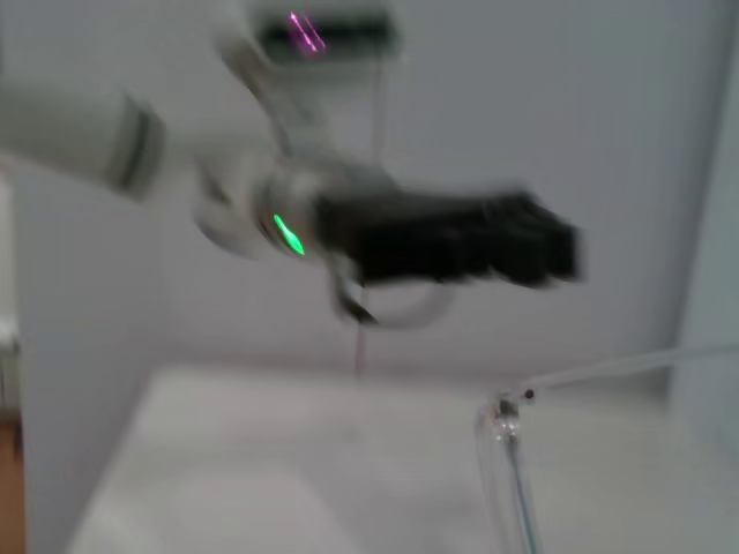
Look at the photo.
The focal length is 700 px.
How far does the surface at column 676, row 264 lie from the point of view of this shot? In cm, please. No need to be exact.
Looks like 85 cm.

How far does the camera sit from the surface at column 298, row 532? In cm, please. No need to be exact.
Estimated at 55 cm.

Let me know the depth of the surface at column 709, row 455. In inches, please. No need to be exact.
The camera is 31 in from the surface at column 709, row 455.

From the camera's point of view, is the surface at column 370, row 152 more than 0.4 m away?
Yes

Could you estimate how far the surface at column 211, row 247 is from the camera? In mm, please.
About 785 mm from the camera.

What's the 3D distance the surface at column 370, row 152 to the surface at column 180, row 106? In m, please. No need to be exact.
Roughly 0.21 m in a straight line.

